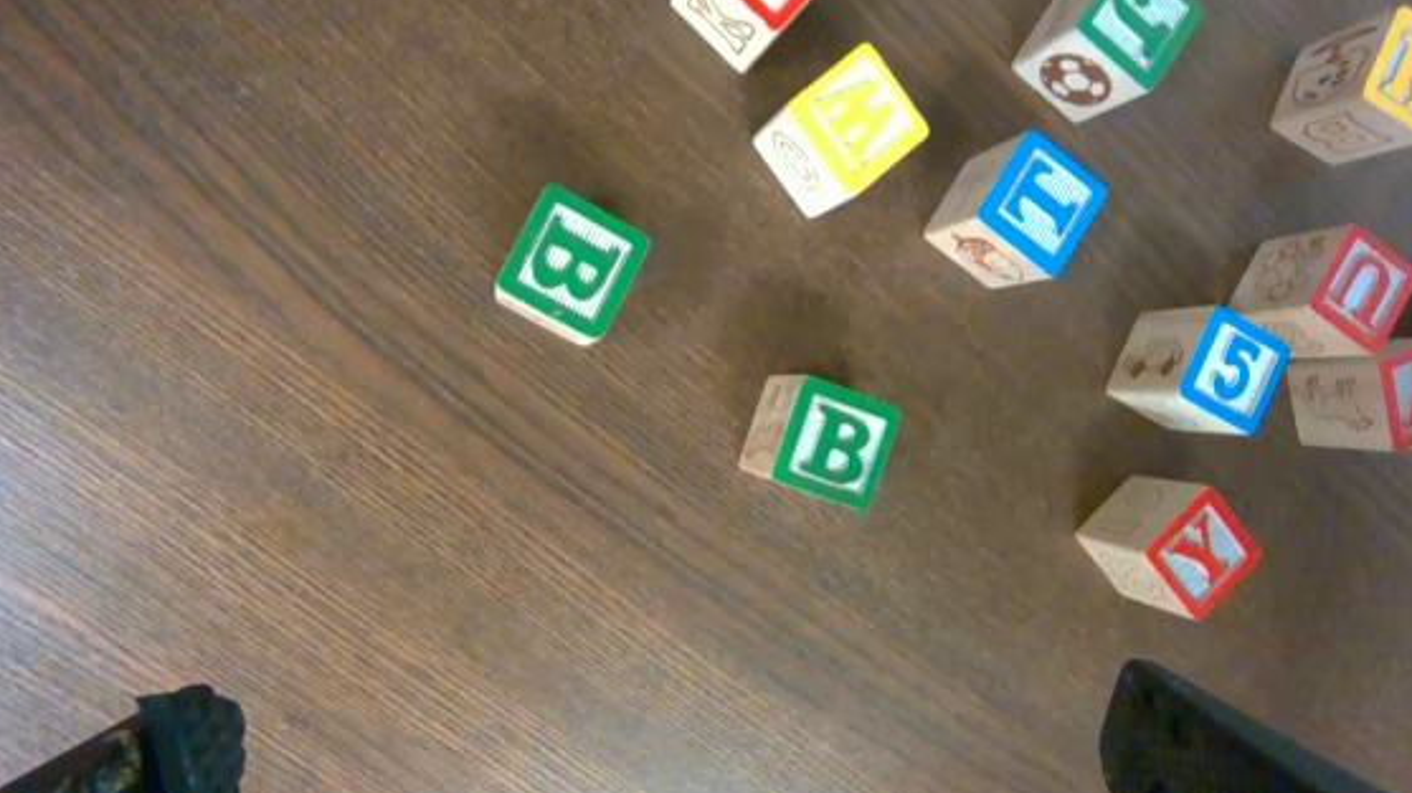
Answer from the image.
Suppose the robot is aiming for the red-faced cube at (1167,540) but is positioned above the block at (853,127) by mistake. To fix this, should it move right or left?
right

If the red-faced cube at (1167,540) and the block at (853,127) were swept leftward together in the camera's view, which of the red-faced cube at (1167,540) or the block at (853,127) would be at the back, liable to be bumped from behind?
the red-faced cube

